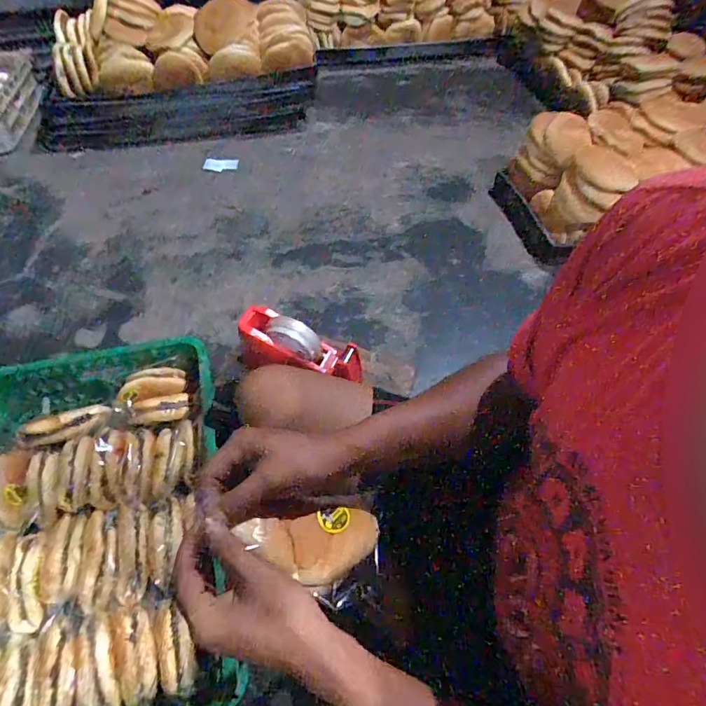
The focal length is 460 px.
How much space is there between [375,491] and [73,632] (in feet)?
1.947

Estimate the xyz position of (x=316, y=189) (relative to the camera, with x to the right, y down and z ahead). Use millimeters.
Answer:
(-116, -517, 1465)

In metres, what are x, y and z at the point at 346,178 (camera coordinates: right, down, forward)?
(-0.020, -0.533, 1.418)

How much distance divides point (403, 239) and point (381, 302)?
261mm

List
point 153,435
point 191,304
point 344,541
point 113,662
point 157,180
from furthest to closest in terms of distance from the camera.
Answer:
point 157,180 → point 191,304 → point 153,435 → point 113,662 → point 344,541

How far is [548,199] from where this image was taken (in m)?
1.268

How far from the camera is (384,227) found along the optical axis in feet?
4.453

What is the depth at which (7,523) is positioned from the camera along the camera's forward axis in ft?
2.564

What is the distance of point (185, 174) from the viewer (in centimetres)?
156.8

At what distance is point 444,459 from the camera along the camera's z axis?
432 millimetres

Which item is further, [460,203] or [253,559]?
[460,203]

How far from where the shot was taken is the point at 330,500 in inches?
16.48

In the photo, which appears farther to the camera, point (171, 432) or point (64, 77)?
point (64, 77)

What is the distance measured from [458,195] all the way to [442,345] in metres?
0.532

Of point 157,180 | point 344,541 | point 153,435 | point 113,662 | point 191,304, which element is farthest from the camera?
point 157,180

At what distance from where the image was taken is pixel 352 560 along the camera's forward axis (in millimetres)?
407

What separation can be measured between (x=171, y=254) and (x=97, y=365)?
0.507 m

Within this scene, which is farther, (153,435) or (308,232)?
(308,232)

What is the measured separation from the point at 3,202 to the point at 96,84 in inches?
21.98

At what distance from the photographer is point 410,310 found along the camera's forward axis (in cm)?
121.2

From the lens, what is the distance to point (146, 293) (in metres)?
1.274

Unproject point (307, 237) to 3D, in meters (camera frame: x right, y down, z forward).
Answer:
(-0.136, -0.342, 1.368)

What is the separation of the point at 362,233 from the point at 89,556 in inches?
39.84
